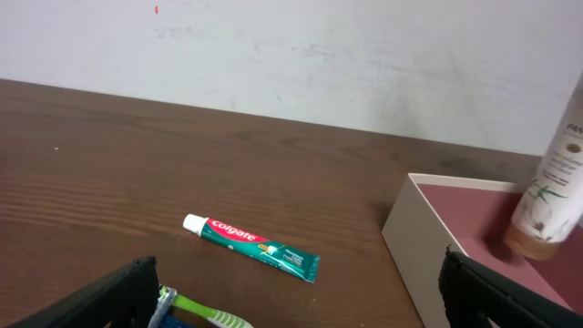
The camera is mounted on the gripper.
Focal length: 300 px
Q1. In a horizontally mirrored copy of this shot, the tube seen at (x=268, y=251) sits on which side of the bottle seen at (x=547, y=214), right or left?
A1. right

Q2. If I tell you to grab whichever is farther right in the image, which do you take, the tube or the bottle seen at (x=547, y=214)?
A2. the bottle

